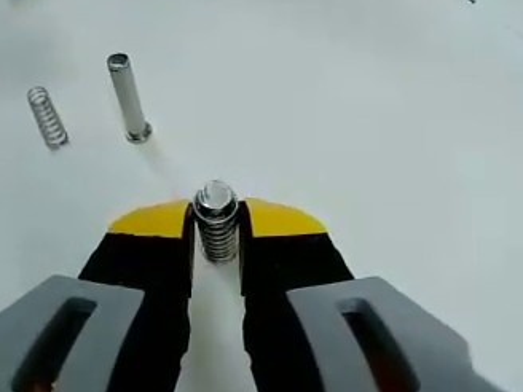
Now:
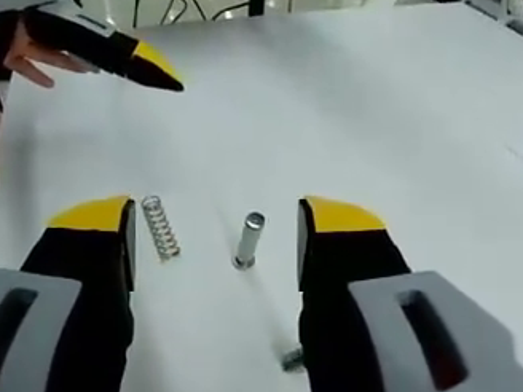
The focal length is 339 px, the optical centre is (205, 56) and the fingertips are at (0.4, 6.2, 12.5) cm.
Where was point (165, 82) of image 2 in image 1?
out of view
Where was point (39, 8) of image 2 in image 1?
out of view
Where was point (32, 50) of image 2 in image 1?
out of view
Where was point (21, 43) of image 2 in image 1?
out of view
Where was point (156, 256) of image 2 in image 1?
[44, 147]
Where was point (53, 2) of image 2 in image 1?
out of view
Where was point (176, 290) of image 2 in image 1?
[64, 176]
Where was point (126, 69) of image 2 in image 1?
out of view
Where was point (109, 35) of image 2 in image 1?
out of view
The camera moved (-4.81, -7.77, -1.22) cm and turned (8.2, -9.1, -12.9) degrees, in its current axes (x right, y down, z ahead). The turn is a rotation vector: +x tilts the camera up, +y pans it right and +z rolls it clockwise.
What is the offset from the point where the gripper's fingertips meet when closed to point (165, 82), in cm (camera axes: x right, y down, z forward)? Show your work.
In image 1: out of view, so can't triangulate
Depth by eye ≈ 25.5 cm
Right of the camera = (x - centre x) × depth / focal length = (165 - 205) × 25.5 / 339 = -3.0 cm
Down from the camera = (y - centre y) × depth / focal length = (82 - 56) × 25.5 / 339 = 2.0 cm
From the fingertips = (right, down, depth) - fingertips = (-3.0, 2.0, 25.5) - (0.4, 6.2, 12.5) = (-3.4, -4.2, 13.0) cm
Between the fingers? no
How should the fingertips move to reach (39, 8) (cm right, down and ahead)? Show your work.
In image 1: out of view, so can't triangulate
Depth by eye ≈ 23.5 cm
Right of the camera ≈ -12.7 cm
Down from the camera ≈ -3.6 cm
From the fingertips = (right, down, depth) - fingertips = (-12.7, -3.6, 23.5) - (0.4, 6.2, 12.5) = (-13.1, -9.8, 11.0) cm
Between the fingers? no
